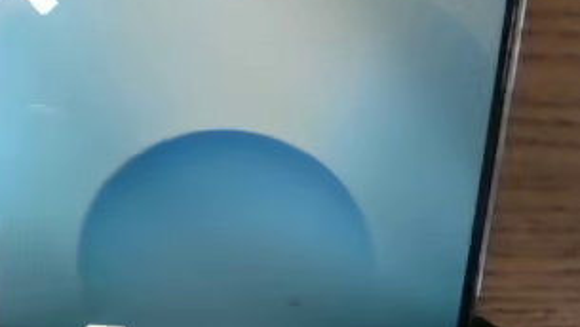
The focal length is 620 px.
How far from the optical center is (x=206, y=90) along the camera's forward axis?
0.252ft

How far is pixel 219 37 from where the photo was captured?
7.5 centimetres

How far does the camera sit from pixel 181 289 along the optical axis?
0.279ft

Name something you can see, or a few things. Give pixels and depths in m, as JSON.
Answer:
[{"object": "phone", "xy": [229, 227], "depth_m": 0.083}]

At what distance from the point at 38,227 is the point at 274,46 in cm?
4.0

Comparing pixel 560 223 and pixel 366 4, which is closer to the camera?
pixel 366 4

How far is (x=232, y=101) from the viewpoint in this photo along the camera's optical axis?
78 mm

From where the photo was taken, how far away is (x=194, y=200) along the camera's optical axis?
81mm

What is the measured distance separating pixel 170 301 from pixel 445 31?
5.1 centimetres

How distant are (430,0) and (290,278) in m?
0.041

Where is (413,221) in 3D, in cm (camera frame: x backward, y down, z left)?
(-8.6, 0.8, -1.6)

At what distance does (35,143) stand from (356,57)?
4.3 cm

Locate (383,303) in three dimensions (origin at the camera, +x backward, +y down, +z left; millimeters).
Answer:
(-90, 20, -13)

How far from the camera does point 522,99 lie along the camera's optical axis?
0.092 meters

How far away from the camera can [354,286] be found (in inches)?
3.46

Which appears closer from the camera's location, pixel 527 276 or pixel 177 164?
pixel 177 164

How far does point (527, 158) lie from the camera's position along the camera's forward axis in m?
0.095
